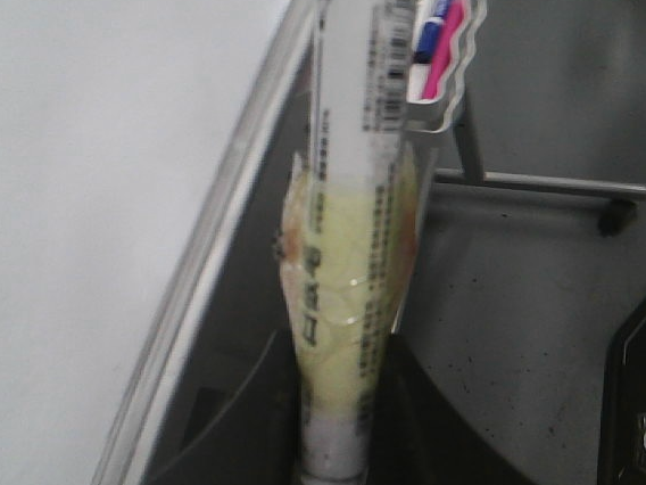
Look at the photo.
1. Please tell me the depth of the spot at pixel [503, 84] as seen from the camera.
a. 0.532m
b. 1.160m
b
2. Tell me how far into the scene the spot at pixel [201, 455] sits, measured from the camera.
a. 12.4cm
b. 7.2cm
b
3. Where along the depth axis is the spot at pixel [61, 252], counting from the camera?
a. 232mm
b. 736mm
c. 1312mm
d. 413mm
a
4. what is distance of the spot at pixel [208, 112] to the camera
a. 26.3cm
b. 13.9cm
a
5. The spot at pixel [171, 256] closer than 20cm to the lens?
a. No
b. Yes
a
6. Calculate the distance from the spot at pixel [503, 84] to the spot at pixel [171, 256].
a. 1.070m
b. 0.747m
a
